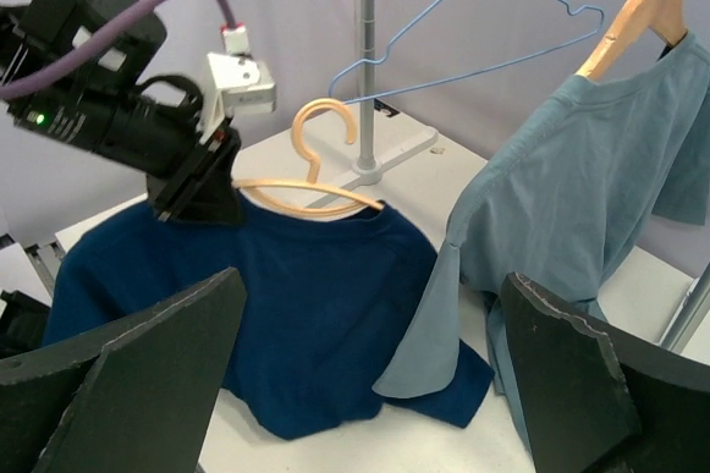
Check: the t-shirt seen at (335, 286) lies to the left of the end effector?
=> Yes
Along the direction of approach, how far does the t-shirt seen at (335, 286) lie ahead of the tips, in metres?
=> 0.204
